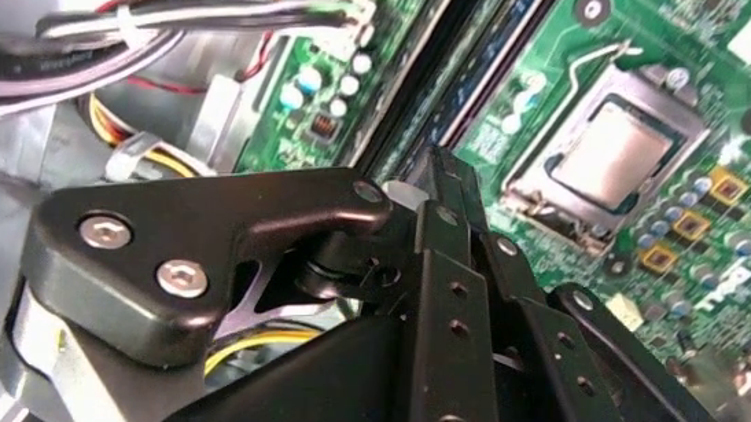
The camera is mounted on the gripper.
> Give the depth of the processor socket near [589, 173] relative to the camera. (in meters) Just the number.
0.200
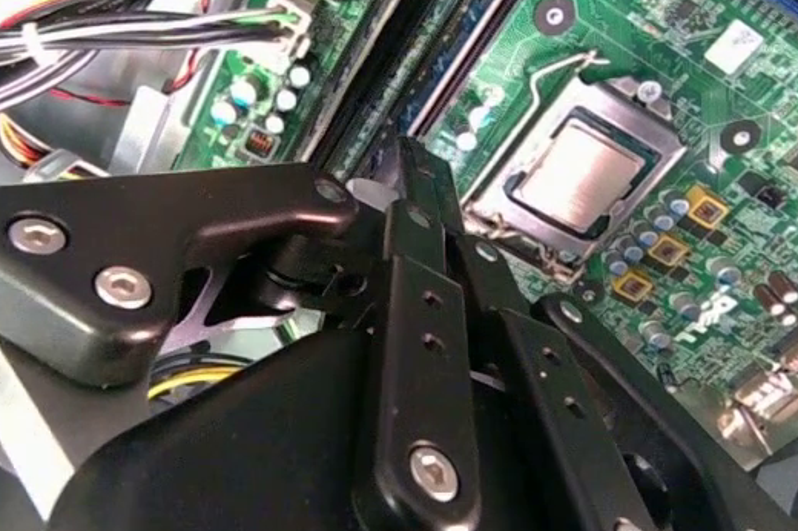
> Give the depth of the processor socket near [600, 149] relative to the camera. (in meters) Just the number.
0.192
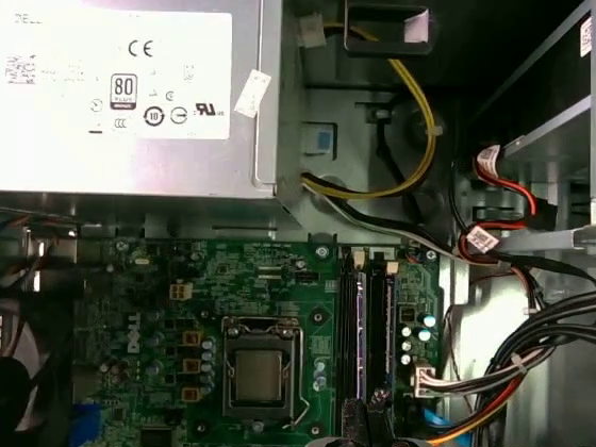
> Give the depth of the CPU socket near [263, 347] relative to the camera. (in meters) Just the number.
0.274
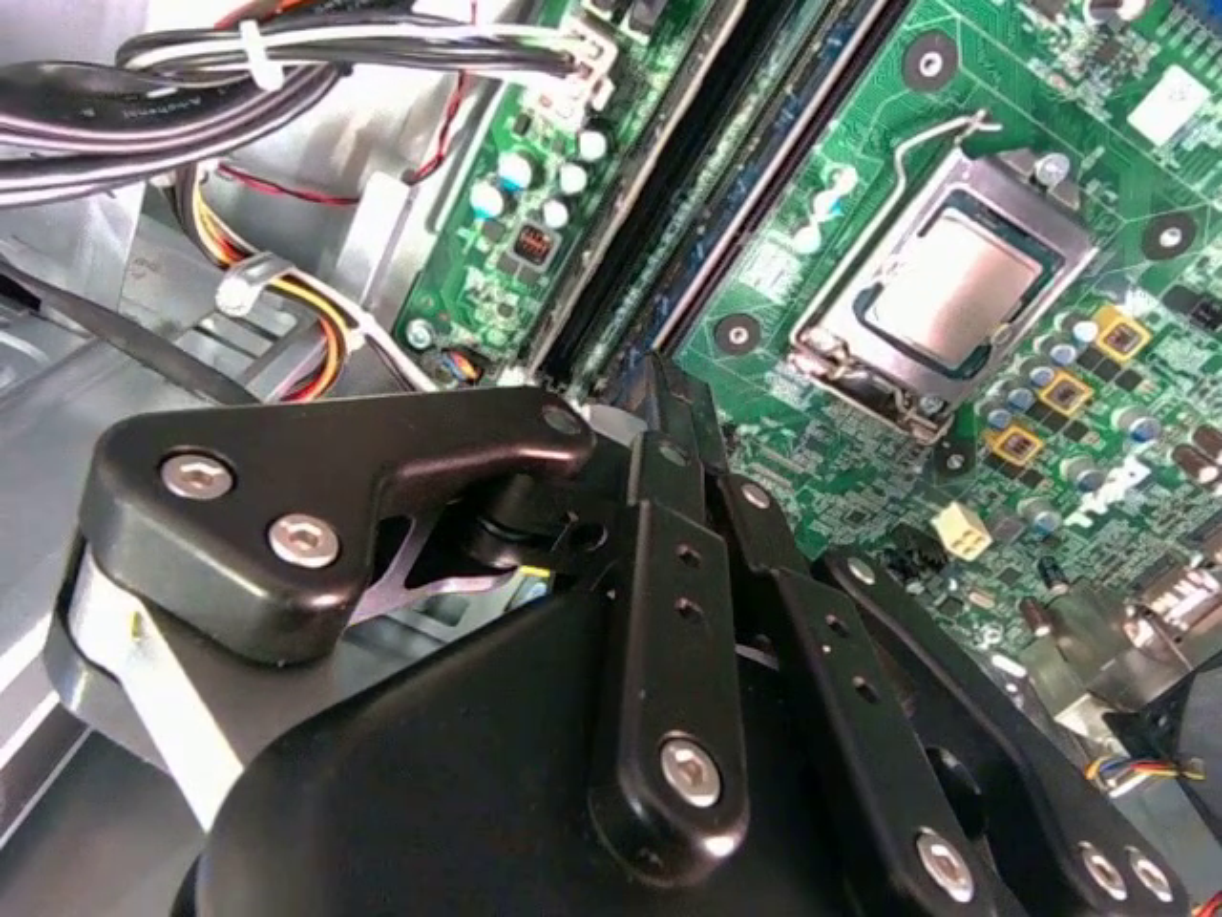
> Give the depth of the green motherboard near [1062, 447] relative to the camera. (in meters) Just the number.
0.213
